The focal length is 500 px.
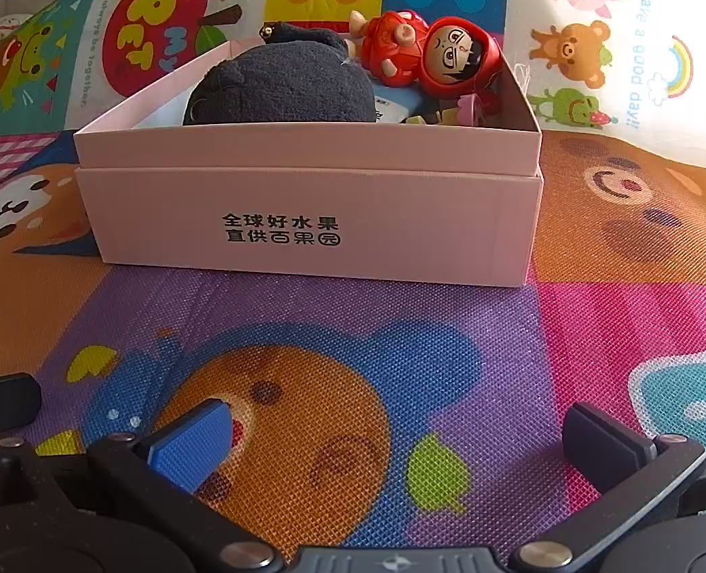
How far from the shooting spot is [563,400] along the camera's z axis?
158 mm

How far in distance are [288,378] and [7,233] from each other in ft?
0.780

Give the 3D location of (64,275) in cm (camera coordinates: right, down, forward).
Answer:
(-15.0, -0.5, 23.2)

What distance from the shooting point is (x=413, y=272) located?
0.676ft

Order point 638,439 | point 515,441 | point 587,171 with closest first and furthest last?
point 638,439 → point 515,441 → point 587,171

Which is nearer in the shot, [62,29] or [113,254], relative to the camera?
[113,254]

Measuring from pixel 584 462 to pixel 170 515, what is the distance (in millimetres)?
100

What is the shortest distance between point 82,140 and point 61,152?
23.3cm

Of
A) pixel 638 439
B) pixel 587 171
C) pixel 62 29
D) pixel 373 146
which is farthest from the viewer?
pixel 62 29

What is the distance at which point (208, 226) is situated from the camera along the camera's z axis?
208 millimetres

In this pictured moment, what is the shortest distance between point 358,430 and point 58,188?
0.295 m

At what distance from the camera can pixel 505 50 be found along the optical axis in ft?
1.193

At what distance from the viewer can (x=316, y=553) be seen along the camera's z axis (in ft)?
0.188

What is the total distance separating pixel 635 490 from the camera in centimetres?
6.6

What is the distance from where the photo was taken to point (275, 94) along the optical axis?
0.187m

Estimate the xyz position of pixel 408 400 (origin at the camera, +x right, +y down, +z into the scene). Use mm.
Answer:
(18, 38, 164)

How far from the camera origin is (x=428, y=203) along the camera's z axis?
0.186 metres

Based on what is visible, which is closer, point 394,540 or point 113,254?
point 394,540

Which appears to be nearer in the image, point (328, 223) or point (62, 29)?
point (328, 223)

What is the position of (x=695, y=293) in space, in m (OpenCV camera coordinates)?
(0.152, 0.003, 0.189)

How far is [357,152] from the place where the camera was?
180mm

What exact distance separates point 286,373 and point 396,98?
0.176 metres

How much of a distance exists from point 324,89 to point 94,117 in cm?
33.4
